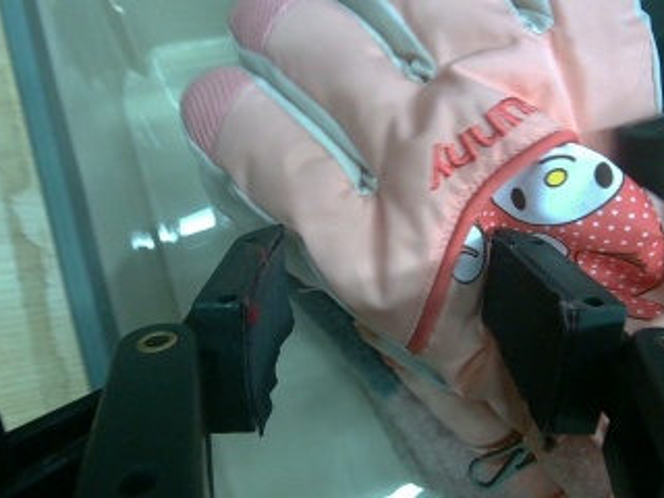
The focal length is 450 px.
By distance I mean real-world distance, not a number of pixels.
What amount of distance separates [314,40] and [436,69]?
0.033 metres

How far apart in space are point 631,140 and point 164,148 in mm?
160

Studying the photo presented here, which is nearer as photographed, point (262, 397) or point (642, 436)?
point (642, 436)

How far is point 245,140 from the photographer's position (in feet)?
0.369

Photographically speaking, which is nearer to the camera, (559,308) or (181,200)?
(559,308)

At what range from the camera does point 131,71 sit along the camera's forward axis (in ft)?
0.614

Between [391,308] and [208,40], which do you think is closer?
[391,308]

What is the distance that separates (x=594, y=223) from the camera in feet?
0.334

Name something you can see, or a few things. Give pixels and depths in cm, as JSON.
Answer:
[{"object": "glove", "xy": [447, 146], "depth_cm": 10.5}]

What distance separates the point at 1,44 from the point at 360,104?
16.5 centimetres

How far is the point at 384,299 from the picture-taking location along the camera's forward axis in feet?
0.361

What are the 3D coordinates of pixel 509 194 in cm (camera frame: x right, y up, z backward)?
(4.1, 1.3, -10.2)

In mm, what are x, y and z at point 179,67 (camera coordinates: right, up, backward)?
(-65, 78, -194)

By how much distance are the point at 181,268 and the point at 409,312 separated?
9.8 centimetres

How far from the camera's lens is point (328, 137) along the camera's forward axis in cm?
11.4

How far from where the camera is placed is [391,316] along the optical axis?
11.2cm

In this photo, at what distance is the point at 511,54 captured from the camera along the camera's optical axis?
0.355 ft

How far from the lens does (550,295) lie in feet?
0.235
